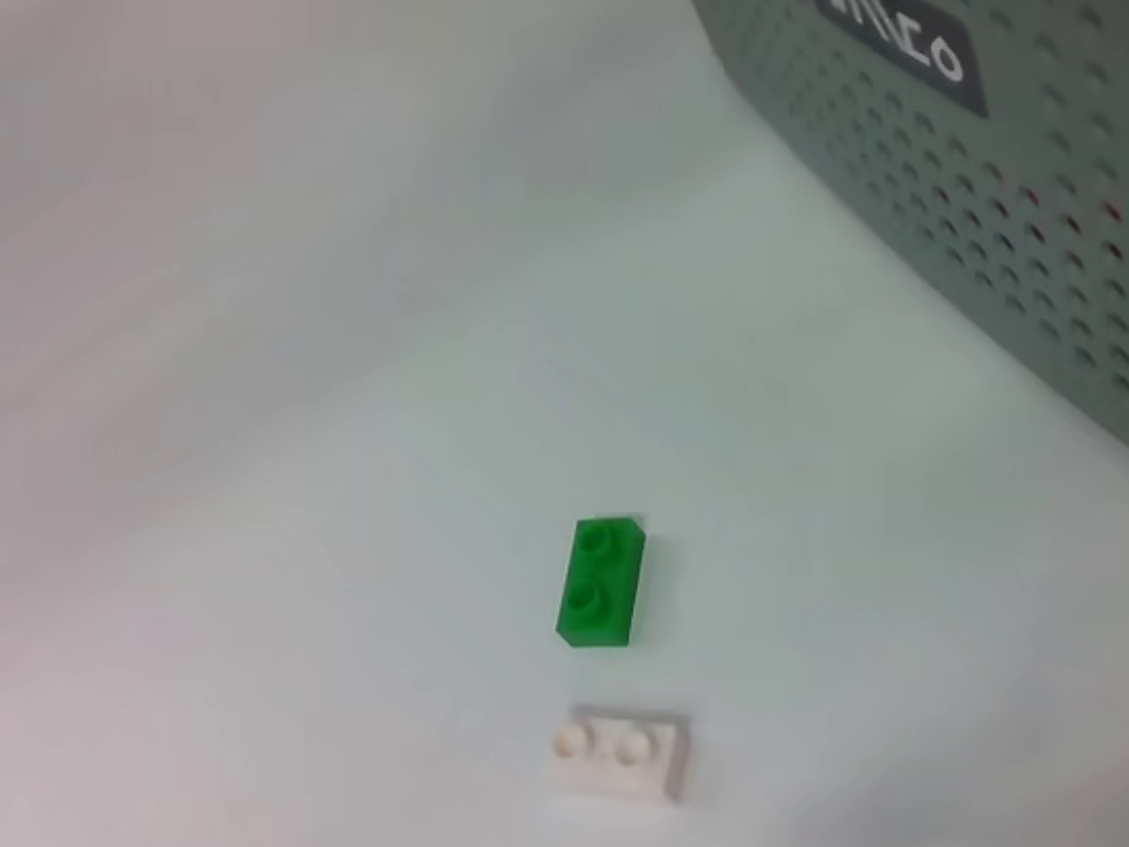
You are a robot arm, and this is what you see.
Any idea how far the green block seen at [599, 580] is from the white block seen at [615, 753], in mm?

45 millimeters.

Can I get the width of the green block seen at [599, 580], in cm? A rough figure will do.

2 centimeters.

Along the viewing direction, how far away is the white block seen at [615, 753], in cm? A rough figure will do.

28 centimeters.

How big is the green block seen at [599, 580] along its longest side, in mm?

33 millimeters.

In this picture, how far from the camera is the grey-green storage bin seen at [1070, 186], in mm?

217 millimeters.

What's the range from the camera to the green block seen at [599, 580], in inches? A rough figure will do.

12 inches.

